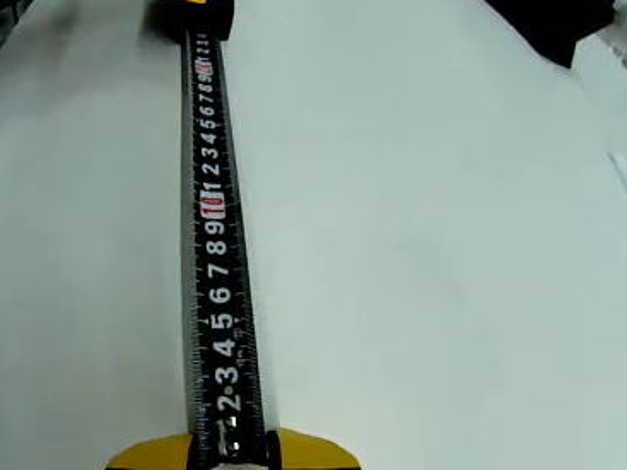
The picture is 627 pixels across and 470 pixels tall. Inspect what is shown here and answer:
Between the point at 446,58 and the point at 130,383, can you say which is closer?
the point at 130,383

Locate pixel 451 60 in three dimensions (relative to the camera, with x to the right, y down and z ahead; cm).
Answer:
(11.4, -13.4, 24.7)

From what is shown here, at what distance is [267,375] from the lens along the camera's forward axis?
12.8cm

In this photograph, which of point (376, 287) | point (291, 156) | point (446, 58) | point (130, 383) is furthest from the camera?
point (446, 58)

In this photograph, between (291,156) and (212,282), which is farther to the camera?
(291,156)

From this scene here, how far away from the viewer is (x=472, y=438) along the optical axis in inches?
5.20

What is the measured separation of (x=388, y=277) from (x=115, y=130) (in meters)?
0.154

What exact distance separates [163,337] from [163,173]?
0.252ft

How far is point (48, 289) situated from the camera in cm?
12.2

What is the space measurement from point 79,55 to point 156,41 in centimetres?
5.5

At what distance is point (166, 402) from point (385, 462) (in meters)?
0.089

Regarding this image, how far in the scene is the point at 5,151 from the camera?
14.6 cm

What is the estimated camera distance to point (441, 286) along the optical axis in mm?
160

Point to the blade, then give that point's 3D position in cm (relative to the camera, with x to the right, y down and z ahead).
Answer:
(217, 229), at (-3.6, -0.2, 13.3)

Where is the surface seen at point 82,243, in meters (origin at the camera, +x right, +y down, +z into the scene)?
(-0.099, 0.003, 0.135)

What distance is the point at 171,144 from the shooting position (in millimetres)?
165

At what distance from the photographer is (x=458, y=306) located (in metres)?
0.157

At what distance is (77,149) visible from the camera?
0.155 metres
